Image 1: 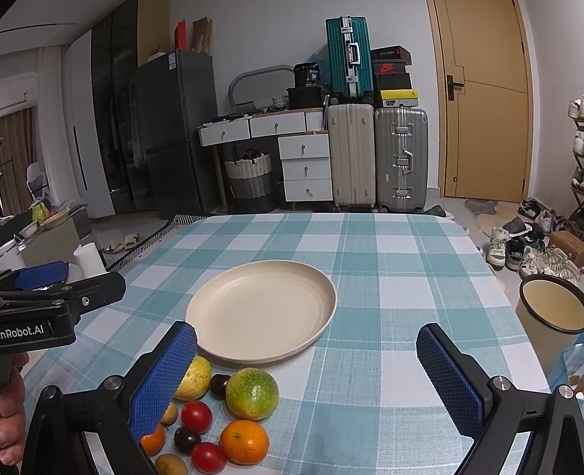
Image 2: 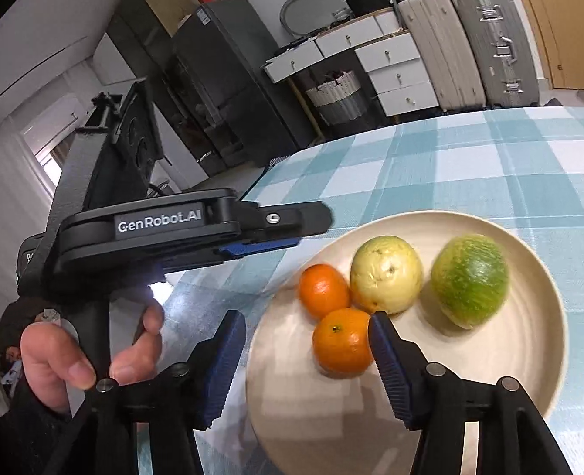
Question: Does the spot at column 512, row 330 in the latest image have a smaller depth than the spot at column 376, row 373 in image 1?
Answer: yes

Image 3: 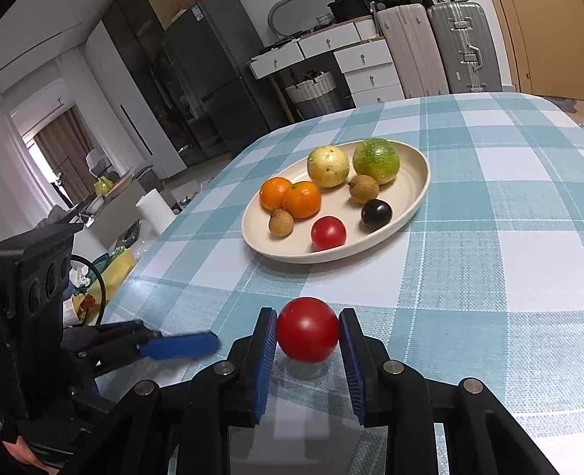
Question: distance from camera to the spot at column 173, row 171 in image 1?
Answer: about 2.01 m

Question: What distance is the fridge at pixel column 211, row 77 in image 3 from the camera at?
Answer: about 1.80 m

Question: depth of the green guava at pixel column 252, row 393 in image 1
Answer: about 0.19 m

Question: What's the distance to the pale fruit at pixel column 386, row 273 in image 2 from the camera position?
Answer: about 0.14 m

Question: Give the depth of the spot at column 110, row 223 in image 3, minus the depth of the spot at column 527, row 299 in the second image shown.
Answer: 0.94 m

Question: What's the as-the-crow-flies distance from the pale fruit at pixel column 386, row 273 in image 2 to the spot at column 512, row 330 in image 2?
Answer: about 0.09 m

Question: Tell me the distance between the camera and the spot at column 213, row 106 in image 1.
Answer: about 2.12 m

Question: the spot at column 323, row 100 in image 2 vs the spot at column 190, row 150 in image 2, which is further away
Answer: the spot at column 190, row 150 in image 2

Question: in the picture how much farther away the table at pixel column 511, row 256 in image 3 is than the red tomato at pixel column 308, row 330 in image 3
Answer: about 0.03 m

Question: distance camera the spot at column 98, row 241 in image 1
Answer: about 1.50 m

